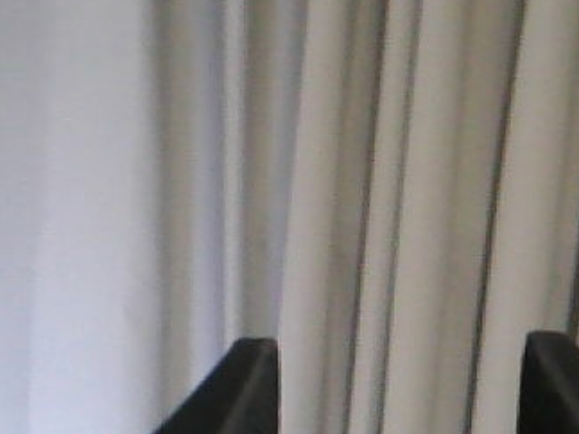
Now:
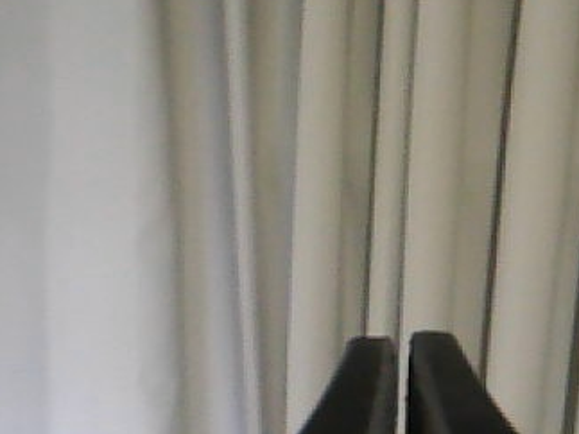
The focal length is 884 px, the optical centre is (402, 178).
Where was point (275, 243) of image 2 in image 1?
[263, 310]
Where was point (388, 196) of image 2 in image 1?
[377, 268]
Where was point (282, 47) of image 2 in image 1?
[279, 118]
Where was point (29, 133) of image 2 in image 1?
[25, 195]
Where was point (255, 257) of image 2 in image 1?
[243, 324]
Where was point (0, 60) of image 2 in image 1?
[1, 123]
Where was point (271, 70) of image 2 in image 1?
[267, 141]
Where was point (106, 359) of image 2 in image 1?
[89, 424]
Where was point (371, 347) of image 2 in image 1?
on the gripper
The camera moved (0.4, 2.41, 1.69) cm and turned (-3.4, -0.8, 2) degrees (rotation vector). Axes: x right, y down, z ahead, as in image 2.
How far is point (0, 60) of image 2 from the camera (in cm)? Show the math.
Same point in image 1: (1, 123)
Lens distortion: small
With the camera's turn undone = (1, 123) rotated by (3.4, 0.8, -2) degrees = (11, 84)
Shift in y = 84 − 60 = 24 px
Pixels from centre = 84 − 178 = -94 px
Depth = (focal length × move down − pixels from centre × move ahead) / shift = (884 × 2.41 − (-94) × 1.69) / 24 = (2130.44 − (-158.86)) / 24 = 2289.3 / 24 = 95.4 cm
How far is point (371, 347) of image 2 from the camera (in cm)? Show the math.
Same point in image 1: it moves with the camera, so can't triangulate
Depth ≈ 11.2 cm
